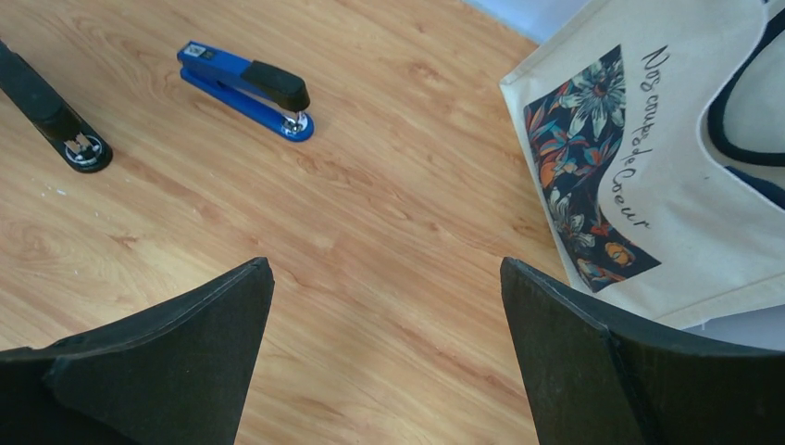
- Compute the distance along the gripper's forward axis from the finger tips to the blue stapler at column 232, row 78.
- 27.2cm
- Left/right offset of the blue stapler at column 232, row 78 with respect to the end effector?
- 14.8cm to the left
